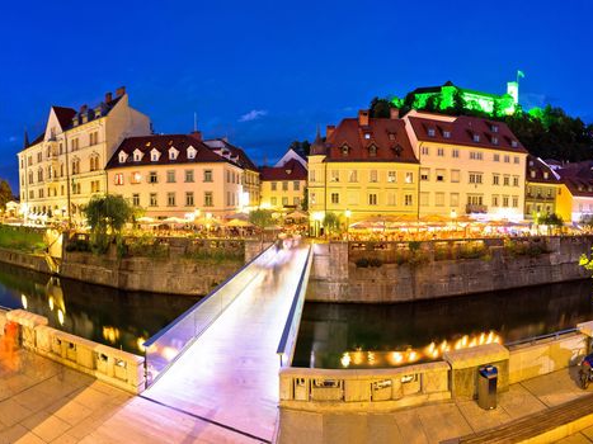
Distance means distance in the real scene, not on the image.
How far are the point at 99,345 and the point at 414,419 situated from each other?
22.7ft

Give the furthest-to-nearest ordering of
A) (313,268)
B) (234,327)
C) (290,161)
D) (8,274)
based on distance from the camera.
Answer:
(290,161) → (8,274) → (313,268) → (234,327)

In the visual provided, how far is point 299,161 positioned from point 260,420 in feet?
187

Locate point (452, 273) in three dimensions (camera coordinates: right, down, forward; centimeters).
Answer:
(1182, 389, 3075)

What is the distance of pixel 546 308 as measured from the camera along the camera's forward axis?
3019cm

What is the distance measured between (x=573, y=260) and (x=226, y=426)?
39.9 meters

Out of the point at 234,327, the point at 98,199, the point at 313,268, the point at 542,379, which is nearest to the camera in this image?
the point at 542,379

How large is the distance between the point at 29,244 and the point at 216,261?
82.9 feet

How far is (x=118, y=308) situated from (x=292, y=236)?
15441 millimetres

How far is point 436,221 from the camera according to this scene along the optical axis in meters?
33.9

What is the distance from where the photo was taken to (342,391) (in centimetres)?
779

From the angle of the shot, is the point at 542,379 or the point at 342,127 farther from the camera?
the point at 342,127

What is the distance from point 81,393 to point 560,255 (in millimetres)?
39756

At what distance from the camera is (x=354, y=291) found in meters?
28.8

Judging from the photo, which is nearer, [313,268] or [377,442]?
[377,442]

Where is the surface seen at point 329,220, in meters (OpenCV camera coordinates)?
(2.85, -0.17, 35.12)

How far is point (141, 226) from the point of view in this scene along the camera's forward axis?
135 feet

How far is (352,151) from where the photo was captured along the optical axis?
139ft

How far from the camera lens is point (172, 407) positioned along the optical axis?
8.00 meters

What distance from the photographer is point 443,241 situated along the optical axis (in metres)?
31.1

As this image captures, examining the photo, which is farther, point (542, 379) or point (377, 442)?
point (542, 379)

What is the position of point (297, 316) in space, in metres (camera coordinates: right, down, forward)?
(0.04, 3.10, 13.33)

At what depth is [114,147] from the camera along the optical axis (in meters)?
48.8
